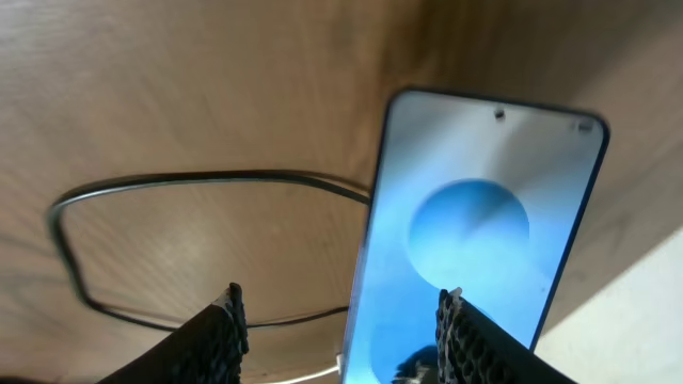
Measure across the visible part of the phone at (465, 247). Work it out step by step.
True size ≈ 7.4 cm
Edges: (367, 228), (563, 266)
Apparent size = √((563 - 367)² + (266 - 228)²) = 200 px
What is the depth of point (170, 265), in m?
0.24
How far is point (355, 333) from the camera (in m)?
0.14
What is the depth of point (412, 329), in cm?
13.4
